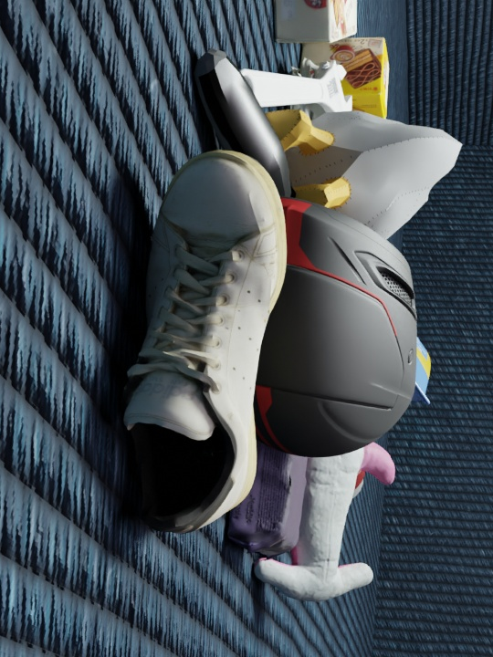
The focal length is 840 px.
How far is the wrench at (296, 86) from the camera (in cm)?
83.7
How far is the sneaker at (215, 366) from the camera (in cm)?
50.6
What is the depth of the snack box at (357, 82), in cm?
104.4
